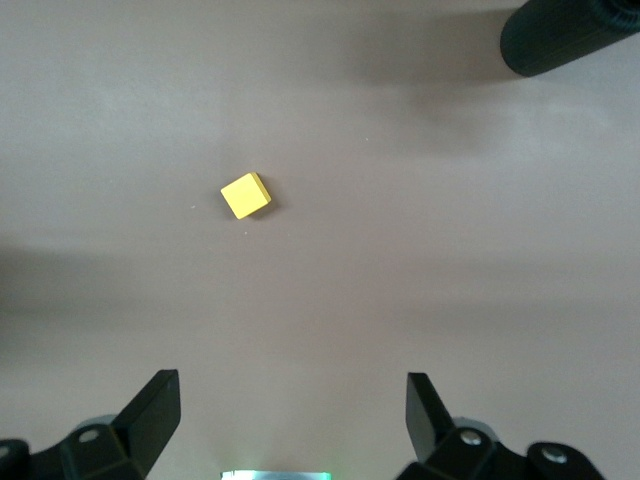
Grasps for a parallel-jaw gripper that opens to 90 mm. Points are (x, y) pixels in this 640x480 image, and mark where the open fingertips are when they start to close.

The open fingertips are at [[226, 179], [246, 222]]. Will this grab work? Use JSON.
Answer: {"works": true}

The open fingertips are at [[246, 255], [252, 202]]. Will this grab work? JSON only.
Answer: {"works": false, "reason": "finger_hits_object"}

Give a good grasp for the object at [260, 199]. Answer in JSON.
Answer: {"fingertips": [[233, 171], [261, 218]]}

